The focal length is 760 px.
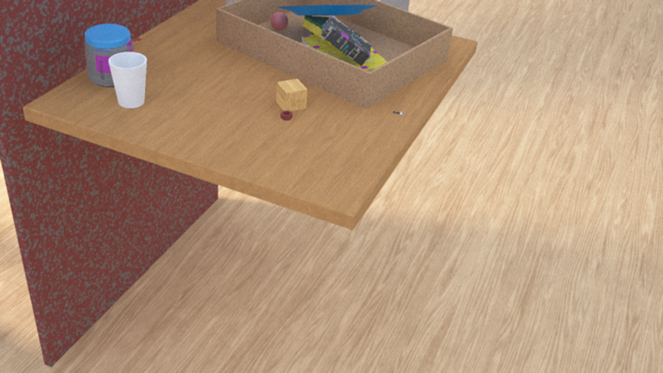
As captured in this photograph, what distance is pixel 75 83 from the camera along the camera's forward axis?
1445mm

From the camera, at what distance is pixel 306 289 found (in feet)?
6.778

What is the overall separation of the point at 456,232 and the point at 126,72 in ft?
4.186

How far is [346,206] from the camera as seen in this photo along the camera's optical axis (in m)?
1.196

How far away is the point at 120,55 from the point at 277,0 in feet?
1.562

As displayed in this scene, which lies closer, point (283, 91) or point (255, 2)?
point (283, 91)

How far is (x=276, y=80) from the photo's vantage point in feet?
4.968

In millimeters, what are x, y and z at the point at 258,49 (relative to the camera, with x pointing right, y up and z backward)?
(-150, 282, -1562)

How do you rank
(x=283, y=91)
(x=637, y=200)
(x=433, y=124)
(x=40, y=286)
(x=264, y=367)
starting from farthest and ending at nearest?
(x=433, y=124)
(x=637, y=200)
(x=264, y=367)
(x=40, y=286)
(x=283, y=91)

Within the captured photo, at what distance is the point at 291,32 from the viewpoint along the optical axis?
1695 millimetres

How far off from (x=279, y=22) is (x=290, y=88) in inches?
12.82

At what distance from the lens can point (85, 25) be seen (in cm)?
153.7

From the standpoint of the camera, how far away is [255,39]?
1.555 m

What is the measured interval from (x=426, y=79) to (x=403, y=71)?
0.080 m

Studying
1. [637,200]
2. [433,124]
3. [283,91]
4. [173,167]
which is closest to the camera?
[173,167]

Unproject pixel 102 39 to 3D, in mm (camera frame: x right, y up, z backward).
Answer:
(-419, 269, -1392)

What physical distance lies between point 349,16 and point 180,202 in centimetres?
74.7

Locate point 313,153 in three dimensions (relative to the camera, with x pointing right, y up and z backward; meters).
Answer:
(-0.031, 0.057, -1.310)

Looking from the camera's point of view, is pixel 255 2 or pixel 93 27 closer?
pixel 93 27

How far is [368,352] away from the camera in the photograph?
6.234 feet

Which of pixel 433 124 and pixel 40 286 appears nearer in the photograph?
pixel 40 286

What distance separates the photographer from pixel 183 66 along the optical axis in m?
1.533

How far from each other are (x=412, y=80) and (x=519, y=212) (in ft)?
3.338
